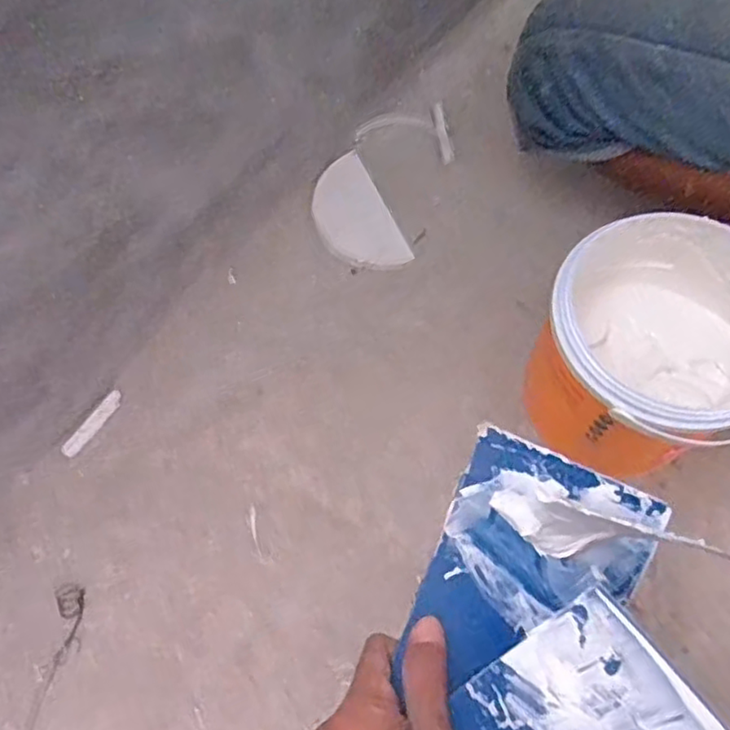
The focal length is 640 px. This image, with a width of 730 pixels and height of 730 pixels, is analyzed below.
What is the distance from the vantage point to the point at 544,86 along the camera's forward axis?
20.32 inches

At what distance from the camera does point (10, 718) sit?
1.569 ft

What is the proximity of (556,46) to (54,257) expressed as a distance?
1.321ft

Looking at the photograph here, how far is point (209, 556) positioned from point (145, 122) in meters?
0.333

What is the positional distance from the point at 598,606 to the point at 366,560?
275 millimetres

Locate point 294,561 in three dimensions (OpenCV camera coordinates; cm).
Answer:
(-5.7, 15.9, 52.0)

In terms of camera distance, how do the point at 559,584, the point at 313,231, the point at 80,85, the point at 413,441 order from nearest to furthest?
the point at 559,584 → the point at 80,85 → the point at 413,441 → the point at 313,231

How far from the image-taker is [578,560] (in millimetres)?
328

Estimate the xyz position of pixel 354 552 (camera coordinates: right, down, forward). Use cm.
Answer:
(-0.9, 15.2, 52.1)

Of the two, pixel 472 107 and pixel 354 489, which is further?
pixel 472 107

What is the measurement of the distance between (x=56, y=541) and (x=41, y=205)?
0.920 feet

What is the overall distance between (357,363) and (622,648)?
14.44 inches

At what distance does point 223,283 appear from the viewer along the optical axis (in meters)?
0.620

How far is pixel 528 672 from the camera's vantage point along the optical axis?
0.276 meters

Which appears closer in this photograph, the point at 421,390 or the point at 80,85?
the point at 80,85

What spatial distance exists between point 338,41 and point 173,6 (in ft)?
0.638

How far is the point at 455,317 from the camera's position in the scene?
0.604 m

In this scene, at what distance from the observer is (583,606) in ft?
0.879

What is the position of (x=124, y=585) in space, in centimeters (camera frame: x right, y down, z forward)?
(-19.4, 17.8, 52.1)

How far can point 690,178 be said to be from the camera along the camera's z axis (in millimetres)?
477

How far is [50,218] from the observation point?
416mm

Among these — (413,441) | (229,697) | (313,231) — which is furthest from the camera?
(313,231)

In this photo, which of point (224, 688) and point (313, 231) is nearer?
point (224, 688)
